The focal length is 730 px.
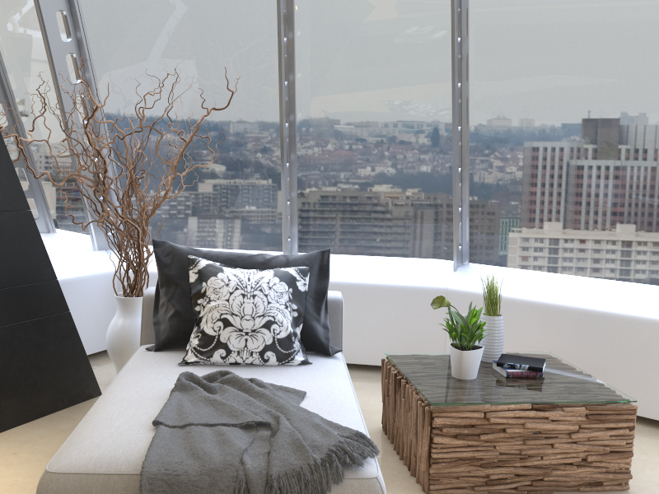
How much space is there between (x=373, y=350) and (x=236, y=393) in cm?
229

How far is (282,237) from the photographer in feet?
17.5

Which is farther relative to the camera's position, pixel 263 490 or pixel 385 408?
pixel 385 408

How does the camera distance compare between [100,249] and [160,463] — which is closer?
[160,463]

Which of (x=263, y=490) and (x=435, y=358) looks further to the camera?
(x=435, y=358)

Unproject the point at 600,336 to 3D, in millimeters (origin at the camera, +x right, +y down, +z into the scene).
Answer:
(1598, 527, 4413)

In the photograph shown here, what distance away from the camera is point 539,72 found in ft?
15.3

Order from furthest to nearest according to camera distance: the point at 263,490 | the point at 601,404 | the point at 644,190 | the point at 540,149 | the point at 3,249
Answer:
the point at 540,149
the point at 644,190
the point at 3,249
the point at 601,404
the point at 263,490

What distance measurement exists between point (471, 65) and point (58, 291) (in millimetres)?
3011

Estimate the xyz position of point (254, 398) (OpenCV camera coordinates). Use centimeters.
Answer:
(-30, 61, 297)

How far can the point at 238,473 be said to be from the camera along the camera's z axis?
2.37 m

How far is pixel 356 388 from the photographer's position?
189 inches

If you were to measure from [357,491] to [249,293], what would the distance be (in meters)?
1.42

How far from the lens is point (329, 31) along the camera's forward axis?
16.4 ft

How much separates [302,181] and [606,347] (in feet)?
7.76

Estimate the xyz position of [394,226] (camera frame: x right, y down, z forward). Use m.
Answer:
(0.49, -0.16, 5.49)

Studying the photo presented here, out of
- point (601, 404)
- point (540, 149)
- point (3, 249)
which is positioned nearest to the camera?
point (601, 404)

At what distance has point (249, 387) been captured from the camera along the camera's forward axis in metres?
3.03

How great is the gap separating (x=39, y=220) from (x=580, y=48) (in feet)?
12.3

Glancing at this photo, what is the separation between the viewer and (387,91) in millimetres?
5104

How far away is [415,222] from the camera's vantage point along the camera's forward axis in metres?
5.46

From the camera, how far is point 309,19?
16.3 feet

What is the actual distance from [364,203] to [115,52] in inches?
84.0
